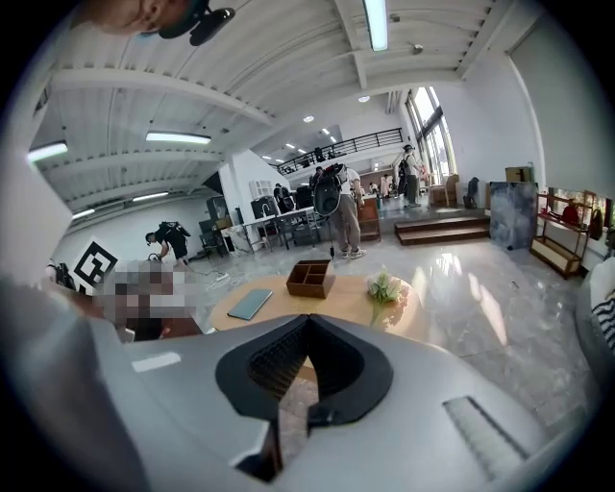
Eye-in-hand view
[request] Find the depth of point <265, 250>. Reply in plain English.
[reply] It's roughly 340 centimeters from the lens.
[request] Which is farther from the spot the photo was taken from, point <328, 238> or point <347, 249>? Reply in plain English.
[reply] The more distant is point <328, 238>.
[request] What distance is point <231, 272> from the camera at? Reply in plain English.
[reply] 246 centimeters, roughly.
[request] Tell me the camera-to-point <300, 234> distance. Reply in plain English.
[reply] The depth is 311 centimeters.
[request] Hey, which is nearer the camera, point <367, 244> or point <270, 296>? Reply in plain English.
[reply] That would be point <270, 296>.
